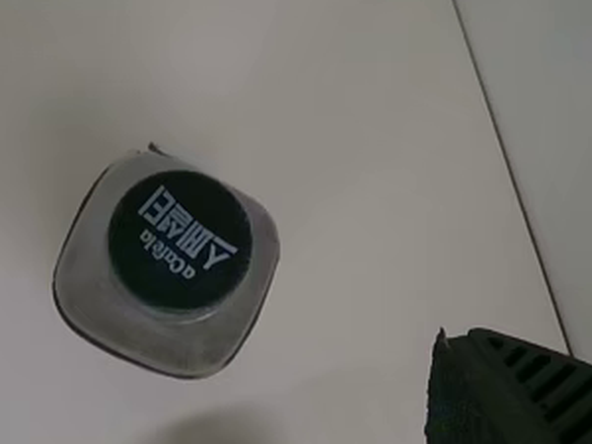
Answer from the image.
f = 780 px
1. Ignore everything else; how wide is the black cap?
3.7 cm
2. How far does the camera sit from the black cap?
20.4 cm
